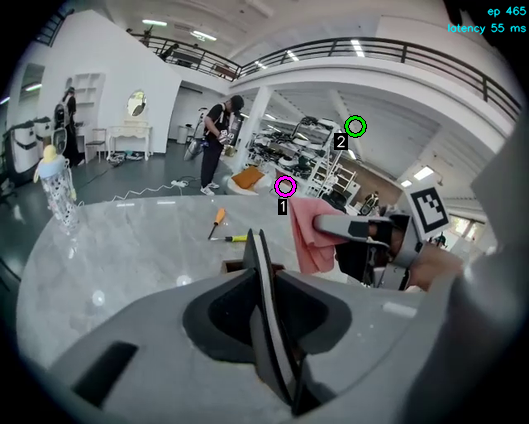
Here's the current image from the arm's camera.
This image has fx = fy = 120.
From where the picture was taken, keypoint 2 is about 8.8 ft away.
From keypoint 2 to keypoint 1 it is 9.2 ft.
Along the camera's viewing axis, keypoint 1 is 9.1 ft out.
